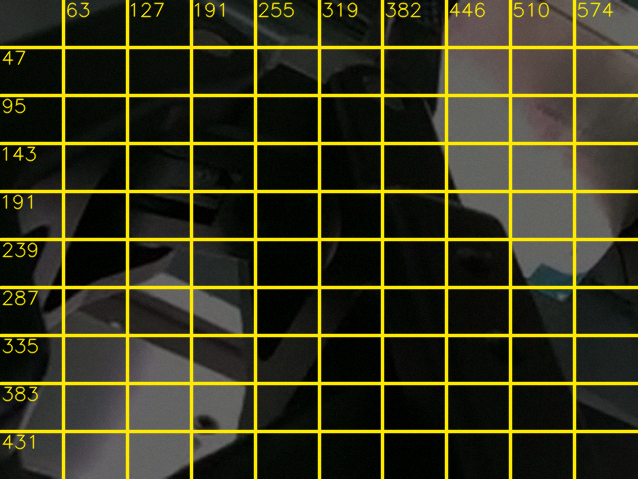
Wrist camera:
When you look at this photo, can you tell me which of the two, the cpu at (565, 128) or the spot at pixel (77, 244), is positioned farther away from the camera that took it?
the cpu at (565, 128)

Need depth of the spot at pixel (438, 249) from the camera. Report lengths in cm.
around 8.5 centimetres

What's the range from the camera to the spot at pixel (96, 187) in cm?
around 10.3 centimetres

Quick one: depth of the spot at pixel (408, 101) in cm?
around 11.0 centimetres

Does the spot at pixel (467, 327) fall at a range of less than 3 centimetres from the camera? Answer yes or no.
no

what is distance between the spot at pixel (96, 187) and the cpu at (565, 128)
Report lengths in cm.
around 7.2 centimetres

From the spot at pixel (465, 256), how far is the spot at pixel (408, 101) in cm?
around 2.9 centimetres

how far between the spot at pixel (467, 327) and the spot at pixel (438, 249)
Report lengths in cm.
around 0.9 centimetres

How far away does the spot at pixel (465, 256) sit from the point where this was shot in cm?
around 8.7 centimetres

